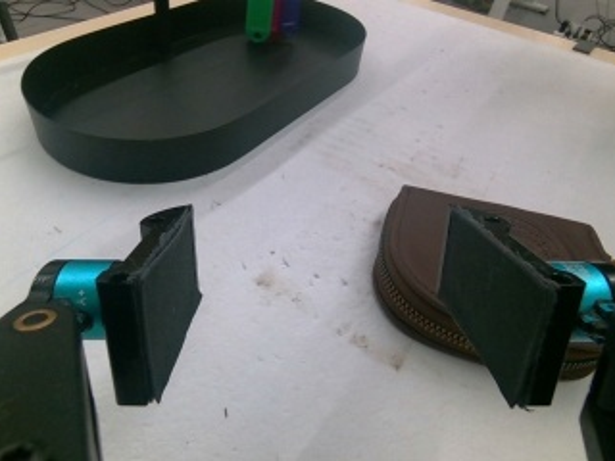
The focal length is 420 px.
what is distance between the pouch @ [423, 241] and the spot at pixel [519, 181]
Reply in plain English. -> 13.3 centimeters or so.
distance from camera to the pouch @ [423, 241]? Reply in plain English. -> The depth is 19.4 centimeters.
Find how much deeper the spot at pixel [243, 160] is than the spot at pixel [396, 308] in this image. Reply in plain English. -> About 7.9 centimeters further away.
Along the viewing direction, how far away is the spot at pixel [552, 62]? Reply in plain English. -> The camera is 45.4 centimeters from the spot at pixel [552, 62].
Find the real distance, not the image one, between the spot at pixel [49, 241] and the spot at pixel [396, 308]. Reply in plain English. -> They're about 16.9 centimeters apart.
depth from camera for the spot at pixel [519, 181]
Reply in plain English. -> That's 28.6 centimeters.
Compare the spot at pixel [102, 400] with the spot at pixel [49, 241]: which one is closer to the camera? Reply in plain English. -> The spot at pixel [102, 400] is closest.
